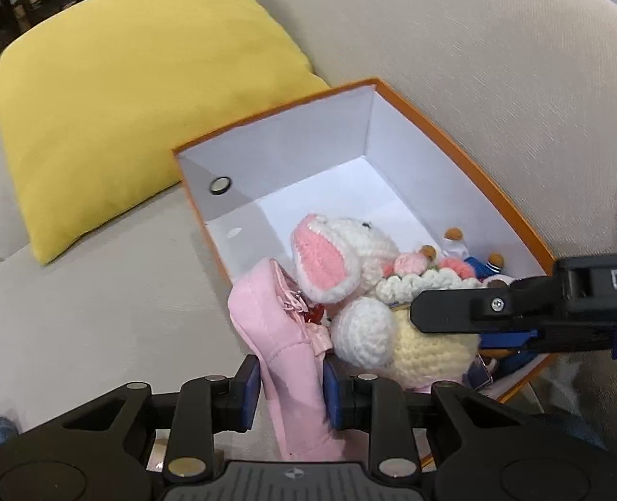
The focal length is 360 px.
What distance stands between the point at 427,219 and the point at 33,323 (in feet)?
1.541

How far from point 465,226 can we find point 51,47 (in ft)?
1.723

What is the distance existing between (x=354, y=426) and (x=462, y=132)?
0.289 metres

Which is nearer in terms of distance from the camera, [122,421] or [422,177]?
[122,421]

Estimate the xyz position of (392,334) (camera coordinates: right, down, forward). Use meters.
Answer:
(0.037, 0.037, 0.151)

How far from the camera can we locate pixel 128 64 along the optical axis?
1.079 feet

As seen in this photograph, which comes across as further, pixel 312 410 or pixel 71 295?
pixel 71 295

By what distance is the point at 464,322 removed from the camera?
0.460 ft

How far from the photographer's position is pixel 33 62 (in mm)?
301

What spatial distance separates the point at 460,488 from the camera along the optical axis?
0.048m

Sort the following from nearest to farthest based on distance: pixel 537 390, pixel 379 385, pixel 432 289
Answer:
pixel 379 385, pixel 432 289, pixel 537 390

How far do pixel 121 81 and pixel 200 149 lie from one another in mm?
168

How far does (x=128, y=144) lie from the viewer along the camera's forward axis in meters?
0.340

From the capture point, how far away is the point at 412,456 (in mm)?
60

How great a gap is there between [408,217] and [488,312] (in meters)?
0.240

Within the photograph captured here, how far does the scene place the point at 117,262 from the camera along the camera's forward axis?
1.170 feet

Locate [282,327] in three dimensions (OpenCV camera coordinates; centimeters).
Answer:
(-1.0, 2.8, 12.8)

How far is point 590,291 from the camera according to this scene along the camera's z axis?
9.7cm

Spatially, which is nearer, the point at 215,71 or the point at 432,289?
the point at 432,289

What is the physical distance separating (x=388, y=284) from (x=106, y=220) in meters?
0.359

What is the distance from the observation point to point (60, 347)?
12.29 inches

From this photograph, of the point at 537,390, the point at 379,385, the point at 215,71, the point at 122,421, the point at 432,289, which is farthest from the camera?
the point at 215,71

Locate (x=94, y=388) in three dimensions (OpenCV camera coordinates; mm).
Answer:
(-216, 136, 291)
